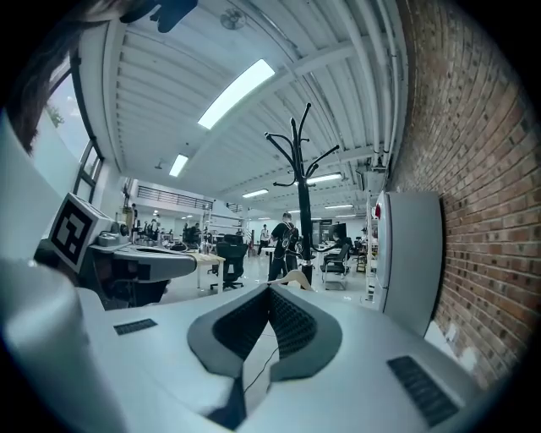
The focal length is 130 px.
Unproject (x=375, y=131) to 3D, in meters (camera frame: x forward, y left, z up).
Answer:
(1.235, -1.427, 1.182)

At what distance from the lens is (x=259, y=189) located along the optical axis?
4.249 meters

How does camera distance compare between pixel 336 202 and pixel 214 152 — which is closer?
pixel 214 152

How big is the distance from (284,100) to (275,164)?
67.72 inches

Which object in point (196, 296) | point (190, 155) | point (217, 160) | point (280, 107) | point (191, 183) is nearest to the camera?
point (280, 107)

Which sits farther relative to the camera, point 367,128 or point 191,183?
point 191,183

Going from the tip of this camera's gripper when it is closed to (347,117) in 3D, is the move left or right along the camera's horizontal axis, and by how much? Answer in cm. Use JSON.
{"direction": "right", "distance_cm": 122.4}

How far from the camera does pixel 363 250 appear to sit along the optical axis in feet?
12.938

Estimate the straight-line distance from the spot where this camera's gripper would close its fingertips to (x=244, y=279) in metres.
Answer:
3.249

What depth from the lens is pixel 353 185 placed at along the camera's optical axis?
3873 millimetres

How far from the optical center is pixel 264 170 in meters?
3.402

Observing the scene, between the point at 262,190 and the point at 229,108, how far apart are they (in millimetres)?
2765

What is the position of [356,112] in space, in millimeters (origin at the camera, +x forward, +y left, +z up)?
(1381, -1297, 1602)

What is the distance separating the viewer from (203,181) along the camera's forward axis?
159.03 inches

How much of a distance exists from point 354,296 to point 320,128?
3163mm

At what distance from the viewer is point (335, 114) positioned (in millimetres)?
1515

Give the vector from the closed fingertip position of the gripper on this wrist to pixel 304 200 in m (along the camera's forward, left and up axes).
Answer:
(0.444, -0.157, 0.134)

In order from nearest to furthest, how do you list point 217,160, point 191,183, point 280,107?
point 280,107
point 217,160
point 191,183

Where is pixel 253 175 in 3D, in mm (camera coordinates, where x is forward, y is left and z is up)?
(3699, 534, 1289)

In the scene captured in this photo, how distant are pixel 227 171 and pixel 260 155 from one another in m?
1.234

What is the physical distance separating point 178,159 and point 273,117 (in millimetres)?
1996

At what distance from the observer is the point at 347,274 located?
3398 millimetres

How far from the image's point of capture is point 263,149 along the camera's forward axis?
8.255 feet

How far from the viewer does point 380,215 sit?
1056 mm

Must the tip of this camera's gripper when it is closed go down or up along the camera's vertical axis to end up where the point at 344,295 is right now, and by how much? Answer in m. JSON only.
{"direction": "down", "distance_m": 1.480}

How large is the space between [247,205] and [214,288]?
312.1 centimetres

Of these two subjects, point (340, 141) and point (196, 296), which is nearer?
point (196, 296)
